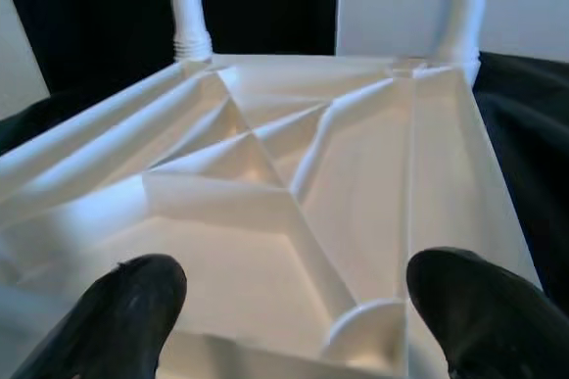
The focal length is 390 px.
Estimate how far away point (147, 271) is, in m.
0.087
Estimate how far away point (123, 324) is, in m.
0.071
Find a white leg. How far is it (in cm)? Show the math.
Location: (192, 39)
Edges: (176, 30), (206, 29)
Apparent span = √((206 − 176)² + (30 − 29)²) = 30 px
Real span ≈ 3.2 cm
Distance = focal length × real span ÷ apparent span = 390 × 3.2 ÷ 30 = 41.6 cm
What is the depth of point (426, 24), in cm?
45.8
